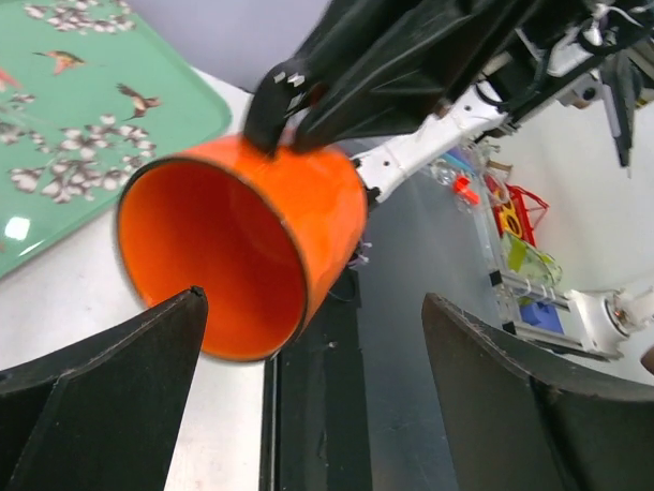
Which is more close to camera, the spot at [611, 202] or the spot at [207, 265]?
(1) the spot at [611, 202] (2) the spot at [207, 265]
(2) the spot at [207, 265]
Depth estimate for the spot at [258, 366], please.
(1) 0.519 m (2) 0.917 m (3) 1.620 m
(1) 0.519 m
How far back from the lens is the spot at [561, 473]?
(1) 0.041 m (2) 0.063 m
(2) 0.063 m
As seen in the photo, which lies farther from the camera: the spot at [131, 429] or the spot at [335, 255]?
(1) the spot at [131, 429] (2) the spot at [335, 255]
(2) the spot at [335, 255]
